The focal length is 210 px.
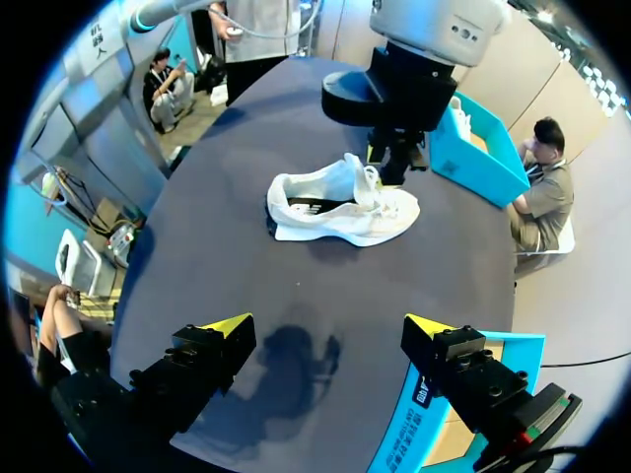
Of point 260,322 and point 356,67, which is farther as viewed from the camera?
point 356,67

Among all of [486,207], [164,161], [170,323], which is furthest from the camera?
[164,161]

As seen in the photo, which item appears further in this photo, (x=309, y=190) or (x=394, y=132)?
(x=309, y=190)

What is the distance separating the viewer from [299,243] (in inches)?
15.03

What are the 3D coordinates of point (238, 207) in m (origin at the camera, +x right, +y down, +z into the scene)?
(-0.186, -0.071, 0.391)

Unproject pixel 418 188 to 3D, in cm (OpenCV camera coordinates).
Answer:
(21.8, -13.2, 46.5)

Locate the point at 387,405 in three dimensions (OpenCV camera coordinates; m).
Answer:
(0.110, 0.309, 0.293)

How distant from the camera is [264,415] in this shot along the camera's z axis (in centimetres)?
26.3

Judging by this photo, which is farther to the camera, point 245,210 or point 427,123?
point 245,210

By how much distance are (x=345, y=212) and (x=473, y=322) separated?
15.20 inches

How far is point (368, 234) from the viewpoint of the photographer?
359 mm

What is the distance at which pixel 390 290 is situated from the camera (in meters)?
0.372

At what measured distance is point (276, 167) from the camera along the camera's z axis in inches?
17.14

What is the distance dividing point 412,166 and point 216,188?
15.80 inches

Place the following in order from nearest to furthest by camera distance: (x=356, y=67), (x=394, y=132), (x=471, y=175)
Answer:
(x=394, y=132) < (x=471, y=175) < (x=356, y=67)

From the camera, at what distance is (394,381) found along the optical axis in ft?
1.022

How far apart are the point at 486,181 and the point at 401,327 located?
0.456m

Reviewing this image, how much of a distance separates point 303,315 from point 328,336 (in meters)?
0.057

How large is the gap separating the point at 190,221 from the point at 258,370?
32.4 centimetres

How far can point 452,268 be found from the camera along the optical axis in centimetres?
40.4

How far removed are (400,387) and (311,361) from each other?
0.599 feet

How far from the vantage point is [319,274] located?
0.367m

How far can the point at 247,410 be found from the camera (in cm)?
26.1
